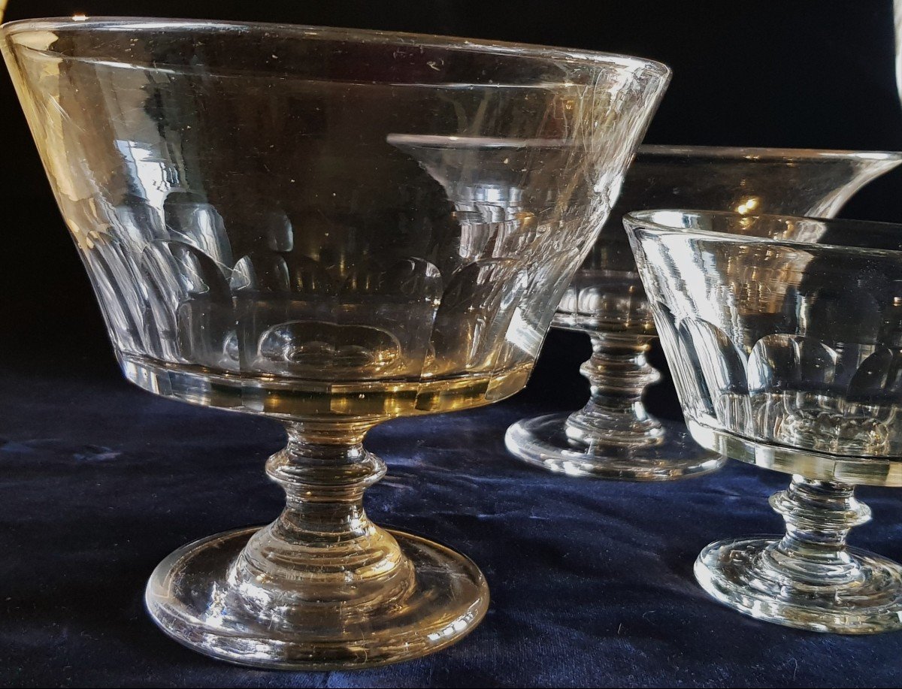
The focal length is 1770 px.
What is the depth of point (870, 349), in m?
0.615
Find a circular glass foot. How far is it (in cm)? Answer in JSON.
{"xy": [315, 622], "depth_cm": 57.7}
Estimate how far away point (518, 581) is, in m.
0.638
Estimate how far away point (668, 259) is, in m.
0.631
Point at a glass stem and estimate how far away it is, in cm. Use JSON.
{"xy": [323, 530], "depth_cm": 61.3}
